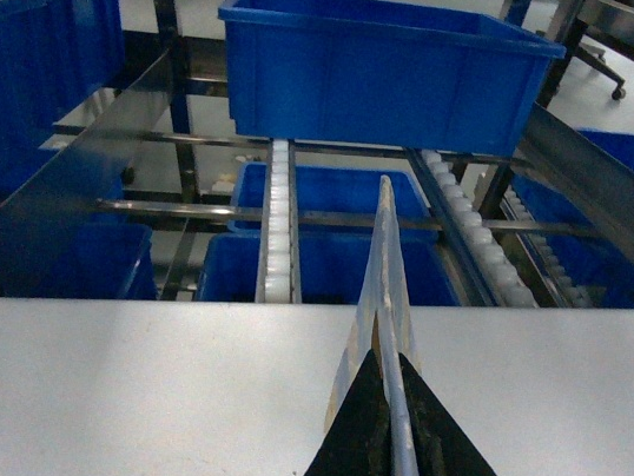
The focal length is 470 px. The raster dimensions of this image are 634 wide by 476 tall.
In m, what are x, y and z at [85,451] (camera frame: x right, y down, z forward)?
(-0.121, 0.112, 0.249)

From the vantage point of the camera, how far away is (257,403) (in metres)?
0.275

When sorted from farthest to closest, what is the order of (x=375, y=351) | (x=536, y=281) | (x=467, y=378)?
1. (x=536, y=281)
2. (x=467, y=378)
3. (x=375, y=351)

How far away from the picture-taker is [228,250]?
2.885 feet

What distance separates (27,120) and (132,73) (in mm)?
393

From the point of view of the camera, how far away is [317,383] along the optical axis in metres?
0.288

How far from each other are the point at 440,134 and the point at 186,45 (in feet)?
1.736

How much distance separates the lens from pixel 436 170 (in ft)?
2.180

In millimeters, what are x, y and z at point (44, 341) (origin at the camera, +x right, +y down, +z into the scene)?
(-166, 63, 294)

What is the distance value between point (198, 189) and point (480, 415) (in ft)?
3.320

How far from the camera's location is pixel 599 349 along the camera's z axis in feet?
1.053

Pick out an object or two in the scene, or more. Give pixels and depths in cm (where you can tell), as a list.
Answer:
- table (133,400): 27.1 cm
- bag (384,258)

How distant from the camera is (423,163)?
70.0 cm

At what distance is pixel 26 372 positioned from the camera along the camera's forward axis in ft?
0.915

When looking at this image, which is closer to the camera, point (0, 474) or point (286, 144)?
point (0, 474)

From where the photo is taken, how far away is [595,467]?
26.2cm

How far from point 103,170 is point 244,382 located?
0.409m

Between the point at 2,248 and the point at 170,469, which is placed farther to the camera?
the point at 2,248
